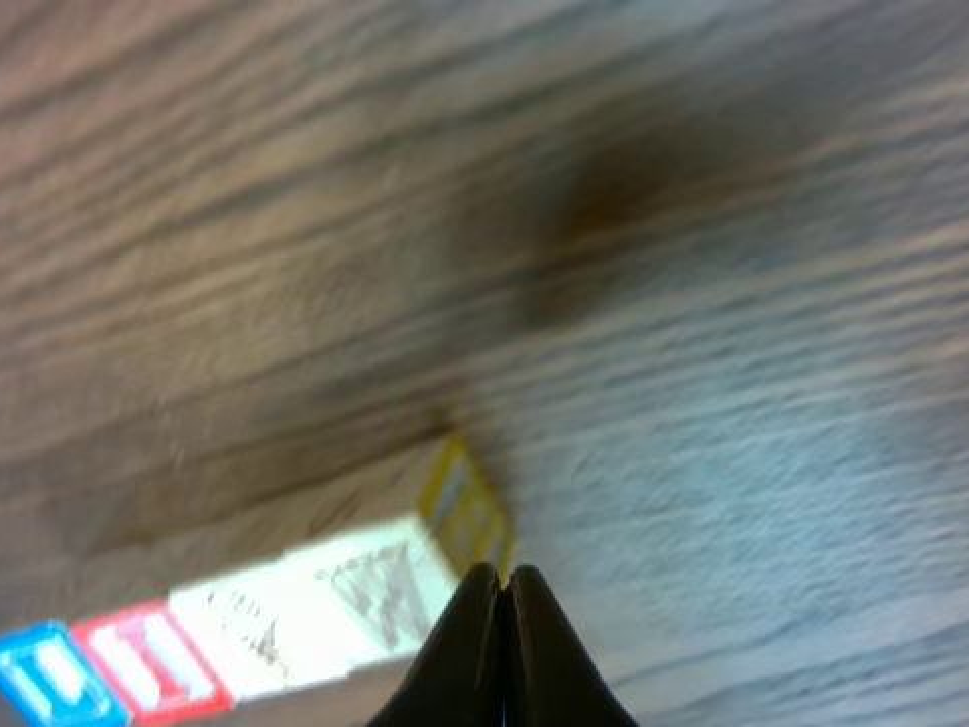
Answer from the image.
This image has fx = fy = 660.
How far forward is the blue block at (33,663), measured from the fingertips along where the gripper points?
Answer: It's 1.3 in.
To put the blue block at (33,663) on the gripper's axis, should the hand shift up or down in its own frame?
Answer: Shift down.
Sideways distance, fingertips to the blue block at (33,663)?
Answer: 4.2 in to the left or so.
